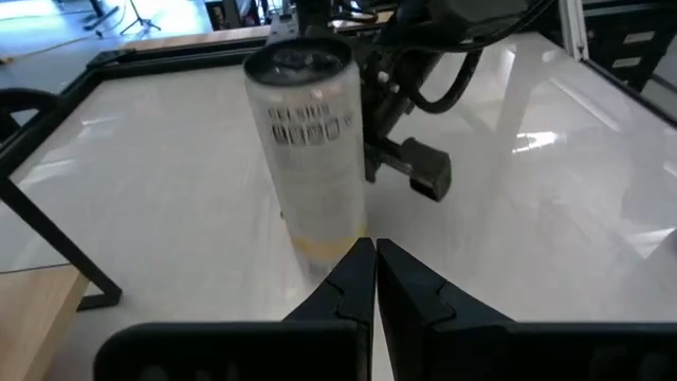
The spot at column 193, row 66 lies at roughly 58.0 cm from the camera.
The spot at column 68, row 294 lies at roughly 21.1 cm from the camera.
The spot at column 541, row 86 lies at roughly 45.2 cm from the camera.
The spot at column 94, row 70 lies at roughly 57.1 cm from the camera.
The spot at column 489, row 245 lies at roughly 27.1 cm from the camera.
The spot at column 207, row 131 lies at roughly 43.2 cm from the camera.
